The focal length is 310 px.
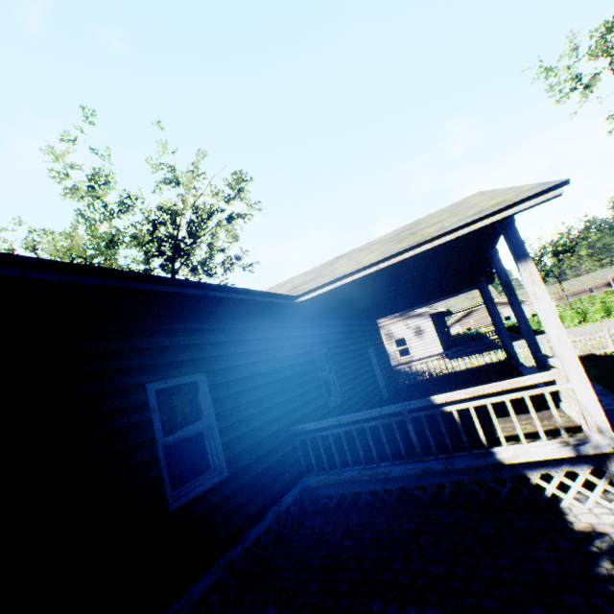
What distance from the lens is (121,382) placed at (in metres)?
3.80

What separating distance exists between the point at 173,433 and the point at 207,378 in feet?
13.2

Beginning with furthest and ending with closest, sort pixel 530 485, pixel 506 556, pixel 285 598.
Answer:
pixel 530 485
pixel 285 598
pixel 506 556

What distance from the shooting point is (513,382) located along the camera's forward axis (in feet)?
15.4

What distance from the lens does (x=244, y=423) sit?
534 centimetres

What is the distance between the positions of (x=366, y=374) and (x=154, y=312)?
29.1 ft

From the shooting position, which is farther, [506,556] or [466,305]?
[466,305]

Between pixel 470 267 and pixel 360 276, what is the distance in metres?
4.89

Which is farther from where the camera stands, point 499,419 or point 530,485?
point 499,419

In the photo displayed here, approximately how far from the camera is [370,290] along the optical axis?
7.47 metres

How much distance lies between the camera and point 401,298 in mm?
10719

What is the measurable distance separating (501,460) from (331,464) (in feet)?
11.3

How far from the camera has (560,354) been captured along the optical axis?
173 inches

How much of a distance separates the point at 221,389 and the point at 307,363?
10.6 feet

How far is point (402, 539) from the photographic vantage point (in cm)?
443

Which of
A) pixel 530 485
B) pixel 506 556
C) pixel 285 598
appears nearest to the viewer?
pixel 506 556

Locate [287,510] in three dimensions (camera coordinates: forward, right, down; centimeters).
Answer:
(565, -36, 375)

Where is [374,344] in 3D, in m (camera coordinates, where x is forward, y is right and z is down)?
(14.04, 3.09, 1.73)

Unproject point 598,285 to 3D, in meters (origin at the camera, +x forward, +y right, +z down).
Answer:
(74.38, 70.54, -5.23)

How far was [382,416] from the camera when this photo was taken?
389 inches

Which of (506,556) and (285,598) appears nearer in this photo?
(506,556)

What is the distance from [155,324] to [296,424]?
12.3ft

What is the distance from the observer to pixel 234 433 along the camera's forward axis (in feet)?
16.7
